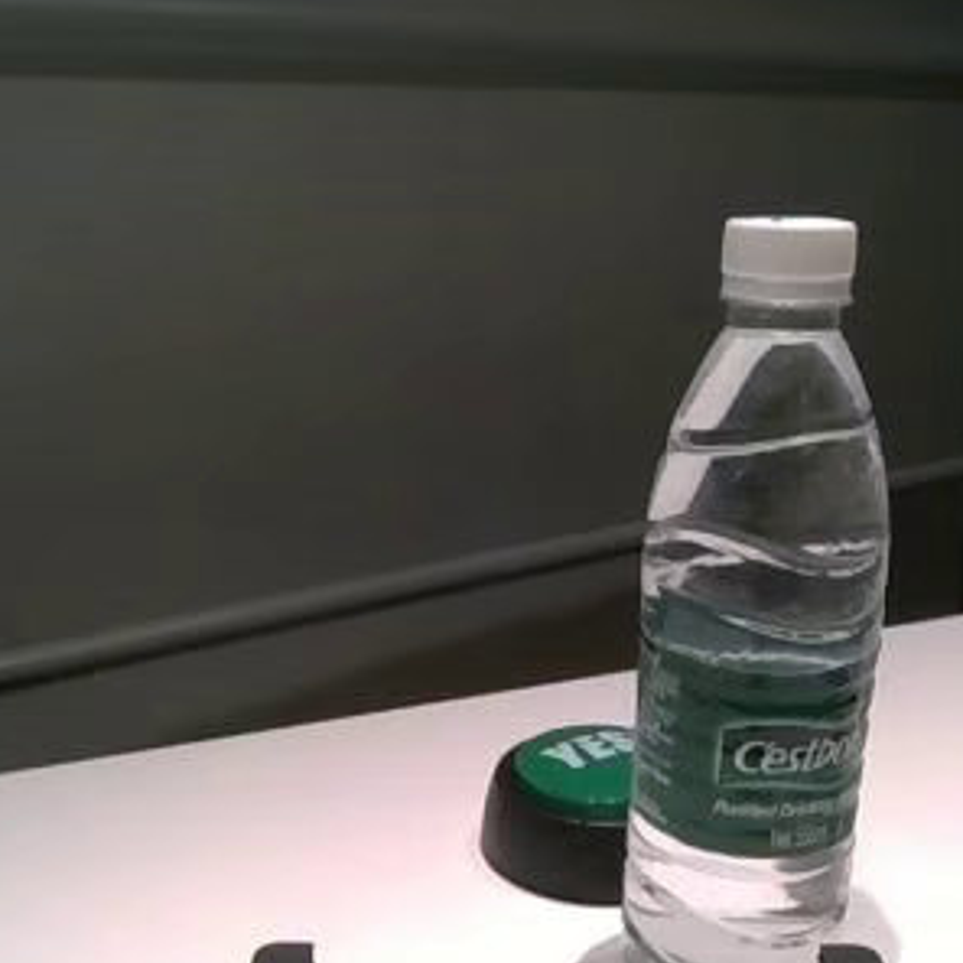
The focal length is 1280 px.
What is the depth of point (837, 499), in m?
0.328
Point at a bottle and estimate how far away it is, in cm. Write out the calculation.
Location: (766, 509)
Opposite edges: (642, 631), (876, 643)
Size in pixels = √((876 - 642)² + (643 - 631)²) = 234 px
Physical size ≈ 6.3 cm
Distance from the camera = focal length × physical size / size in pixels = 1280 × 6.3 / 234 = 34.5 cm
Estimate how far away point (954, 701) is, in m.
0.629
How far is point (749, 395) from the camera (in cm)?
32.6
